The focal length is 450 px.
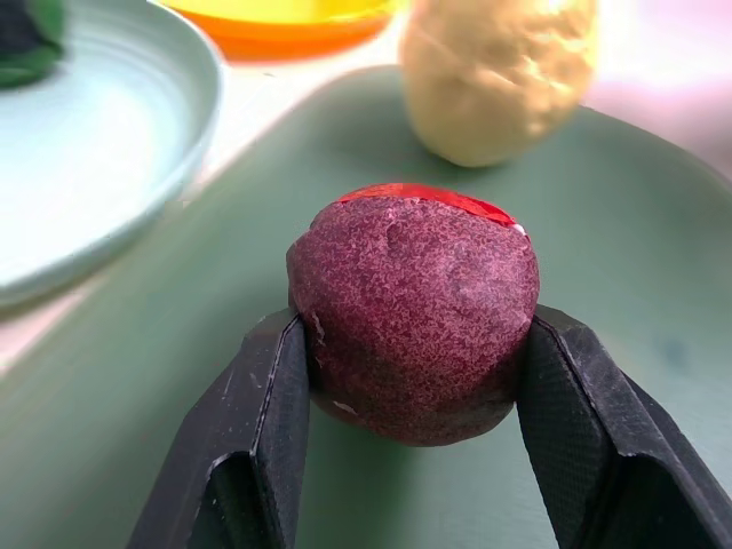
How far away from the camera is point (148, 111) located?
0.626ft

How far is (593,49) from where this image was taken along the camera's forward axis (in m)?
0.152

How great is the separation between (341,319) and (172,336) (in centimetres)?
7.1

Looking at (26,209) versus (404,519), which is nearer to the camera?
(404,519)

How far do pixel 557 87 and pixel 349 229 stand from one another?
108mm

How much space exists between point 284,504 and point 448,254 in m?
0.050

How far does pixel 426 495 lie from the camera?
0.344ft

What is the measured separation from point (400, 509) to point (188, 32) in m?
0.204

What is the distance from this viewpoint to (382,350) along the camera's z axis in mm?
80

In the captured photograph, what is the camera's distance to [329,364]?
0.285 feet

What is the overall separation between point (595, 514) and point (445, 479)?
0.047m

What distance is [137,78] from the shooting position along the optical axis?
0.203 m

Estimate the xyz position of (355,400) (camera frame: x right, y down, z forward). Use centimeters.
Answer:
(-0.2, 2.4, 8.7)

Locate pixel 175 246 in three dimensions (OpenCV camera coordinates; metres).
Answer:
(-0.063, -0.010, 0.150)

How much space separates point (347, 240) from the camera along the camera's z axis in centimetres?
8.6

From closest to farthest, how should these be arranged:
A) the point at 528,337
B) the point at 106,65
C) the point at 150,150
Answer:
1. the point at 528,337
2. the point at 150,150
3. the point at 106,65

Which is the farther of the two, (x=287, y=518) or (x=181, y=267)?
(x=181, y=267)

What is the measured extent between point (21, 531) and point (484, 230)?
0.389 feet

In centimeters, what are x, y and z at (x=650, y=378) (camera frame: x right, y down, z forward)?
(8.7, 3.1, 13.7)

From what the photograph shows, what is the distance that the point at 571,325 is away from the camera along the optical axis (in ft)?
0.269

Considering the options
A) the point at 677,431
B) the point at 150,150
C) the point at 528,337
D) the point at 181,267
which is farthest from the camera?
the point at 150,150

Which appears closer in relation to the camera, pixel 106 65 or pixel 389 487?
pixel 389 487

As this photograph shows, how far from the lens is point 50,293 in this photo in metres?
0.137
